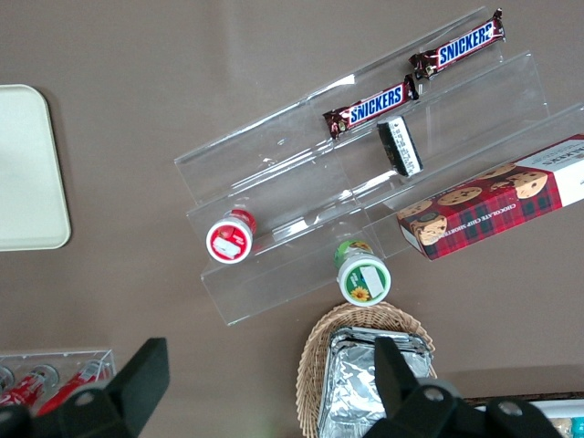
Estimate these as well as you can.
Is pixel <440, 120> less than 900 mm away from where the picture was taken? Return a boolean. true
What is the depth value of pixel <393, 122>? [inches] 16.4 in
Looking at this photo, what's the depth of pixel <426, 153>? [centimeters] 56.6 cm
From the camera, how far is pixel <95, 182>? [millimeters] 579 mm
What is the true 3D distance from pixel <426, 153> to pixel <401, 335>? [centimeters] 28.6 cm
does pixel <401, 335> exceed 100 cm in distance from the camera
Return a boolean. false
